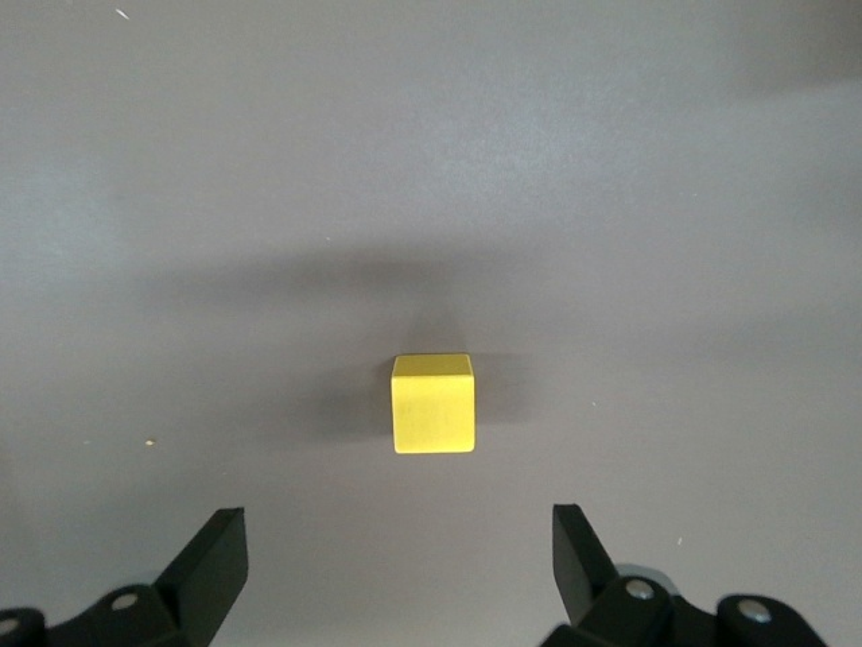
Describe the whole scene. A single yellow block sits near the middle of a plain grey surface. The two black fingers of a gripper reach in from the bottom left and bottom right corners. A few tiny specks are scattered on the surface.
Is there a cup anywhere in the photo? No, there isn't one.
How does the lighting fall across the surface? The lighting is soft and uneven, with faint bright patches and blurry shadows.
Along the approach axis only, how far from the fingertips to the yellow block near 433,405? Round it. 0.14 metres
